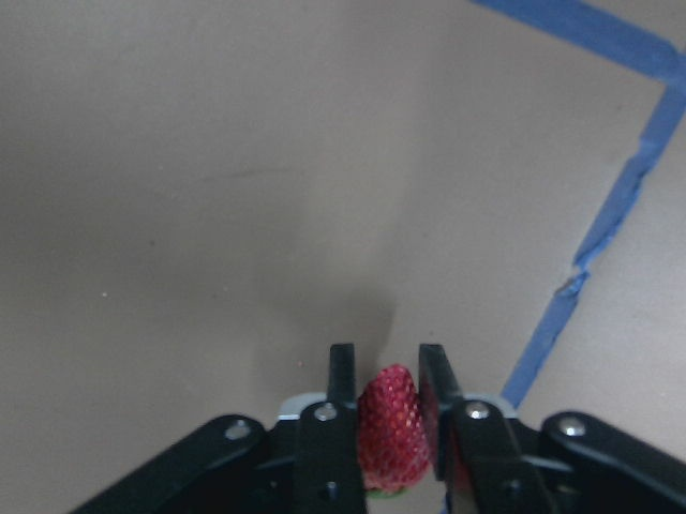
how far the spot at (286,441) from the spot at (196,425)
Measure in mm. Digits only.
67

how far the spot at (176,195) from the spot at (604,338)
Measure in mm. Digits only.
147

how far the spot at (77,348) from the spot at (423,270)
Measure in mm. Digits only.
105

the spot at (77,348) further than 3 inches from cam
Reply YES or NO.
YES

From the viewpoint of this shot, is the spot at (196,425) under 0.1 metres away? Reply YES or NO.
NO

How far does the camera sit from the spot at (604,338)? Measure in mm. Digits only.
174

